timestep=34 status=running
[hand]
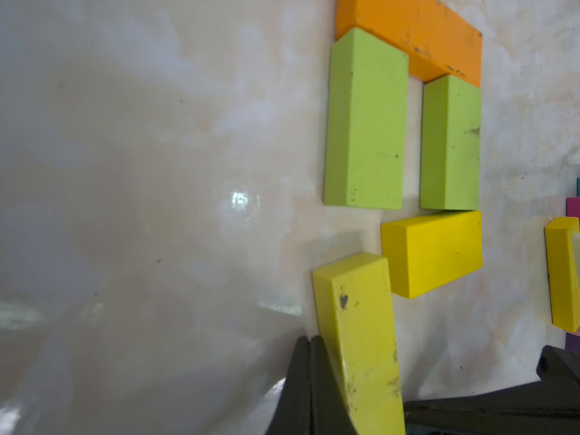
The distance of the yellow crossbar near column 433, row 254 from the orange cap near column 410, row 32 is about 0.089m.
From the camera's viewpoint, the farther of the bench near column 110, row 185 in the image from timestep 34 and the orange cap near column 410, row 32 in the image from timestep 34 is the orange cap.
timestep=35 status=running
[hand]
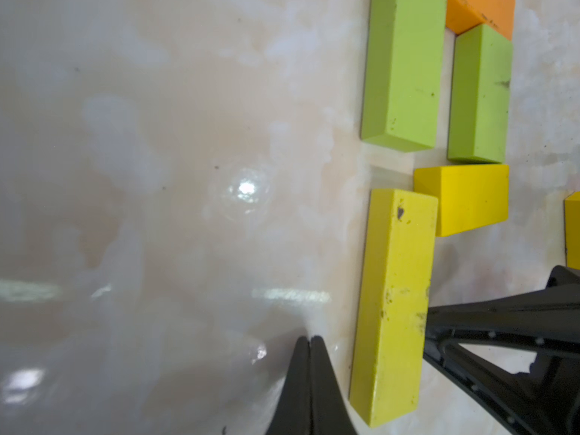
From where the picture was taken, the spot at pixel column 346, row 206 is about 0.102m away.
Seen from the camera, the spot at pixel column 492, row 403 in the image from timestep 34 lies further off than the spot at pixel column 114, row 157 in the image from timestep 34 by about 0.036m.
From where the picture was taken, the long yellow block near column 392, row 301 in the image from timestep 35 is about 0.094m away.
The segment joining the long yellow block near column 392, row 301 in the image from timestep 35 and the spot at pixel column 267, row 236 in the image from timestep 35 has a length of 0.053m.
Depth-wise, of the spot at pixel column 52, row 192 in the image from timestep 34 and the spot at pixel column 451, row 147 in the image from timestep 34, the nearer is the spot at pixel column 52, row 192 in the image from timestep 34.
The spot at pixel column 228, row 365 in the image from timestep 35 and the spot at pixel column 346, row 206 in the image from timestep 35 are 0.068m apart.
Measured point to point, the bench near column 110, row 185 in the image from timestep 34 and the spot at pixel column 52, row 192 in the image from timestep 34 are 0.011m apart.
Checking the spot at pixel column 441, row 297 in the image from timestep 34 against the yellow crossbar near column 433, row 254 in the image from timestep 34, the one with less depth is the yellow crossbar near column 433, row 254 in the image from timestep 34.
